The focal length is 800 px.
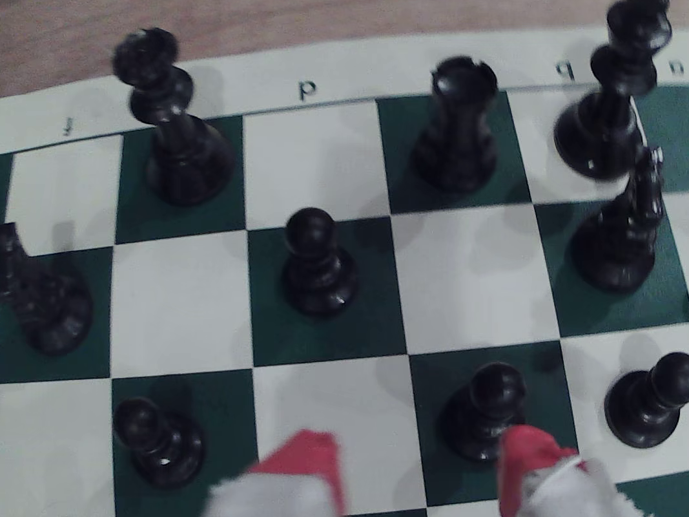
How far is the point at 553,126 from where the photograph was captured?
0.214 meters

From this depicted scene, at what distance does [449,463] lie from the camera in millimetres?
177

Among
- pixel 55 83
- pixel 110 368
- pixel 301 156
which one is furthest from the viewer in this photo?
pixel 55 83

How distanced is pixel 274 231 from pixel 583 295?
8.0cm

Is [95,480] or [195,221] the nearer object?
[95,480]

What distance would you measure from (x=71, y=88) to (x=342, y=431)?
137mm

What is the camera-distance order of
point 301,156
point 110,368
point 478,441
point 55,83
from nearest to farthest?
1. point 478,441
2. point 110,368
3. point 301,156
4. point 55,83

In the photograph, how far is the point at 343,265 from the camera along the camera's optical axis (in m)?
0.190

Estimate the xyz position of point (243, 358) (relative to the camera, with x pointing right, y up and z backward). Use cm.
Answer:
(-2.5, -2.4, -19.1)

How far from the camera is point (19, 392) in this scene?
0.621 feet

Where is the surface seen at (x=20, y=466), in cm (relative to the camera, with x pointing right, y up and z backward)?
(-8.5, -5.2, -18.1)

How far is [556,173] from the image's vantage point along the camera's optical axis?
0.682ft

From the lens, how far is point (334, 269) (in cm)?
18.8

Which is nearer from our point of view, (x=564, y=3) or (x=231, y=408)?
(x=231, y=408)

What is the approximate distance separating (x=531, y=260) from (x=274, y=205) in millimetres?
68

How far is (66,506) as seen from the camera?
176 mm

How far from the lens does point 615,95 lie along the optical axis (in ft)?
0.606

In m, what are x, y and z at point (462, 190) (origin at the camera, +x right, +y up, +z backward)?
(0.030, 0.018, -0.206)

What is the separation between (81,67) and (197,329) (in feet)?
0.335

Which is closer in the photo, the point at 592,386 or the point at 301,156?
the point at 592,386

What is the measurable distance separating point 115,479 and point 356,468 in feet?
0.194

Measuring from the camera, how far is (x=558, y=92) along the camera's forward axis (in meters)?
0.219

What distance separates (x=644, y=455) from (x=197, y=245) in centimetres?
12.4
